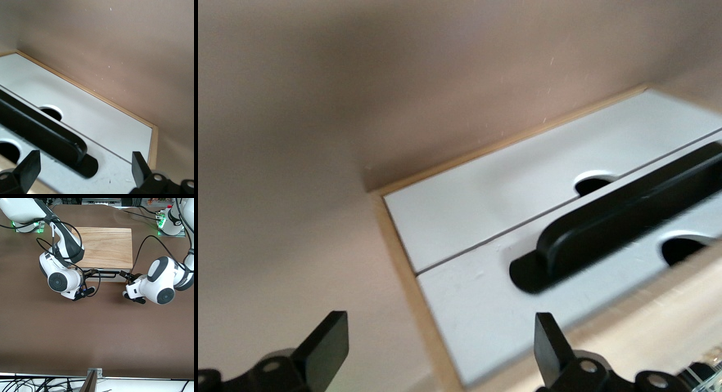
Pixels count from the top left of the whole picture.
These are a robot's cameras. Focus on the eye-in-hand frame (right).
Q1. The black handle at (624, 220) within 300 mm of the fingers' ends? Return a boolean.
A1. True

